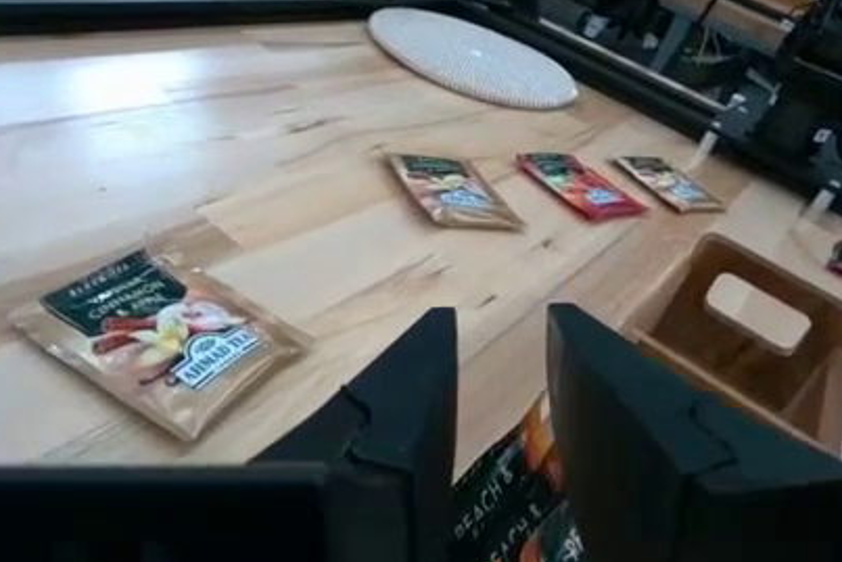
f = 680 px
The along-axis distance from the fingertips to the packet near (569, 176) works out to 34 cm.
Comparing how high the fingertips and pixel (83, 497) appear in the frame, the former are higher.
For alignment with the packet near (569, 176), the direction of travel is right.
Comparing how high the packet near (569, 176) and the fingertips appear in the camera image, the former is higher.
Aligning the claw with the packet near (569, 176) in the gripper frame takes 7 cm to the right and 7 cm down.
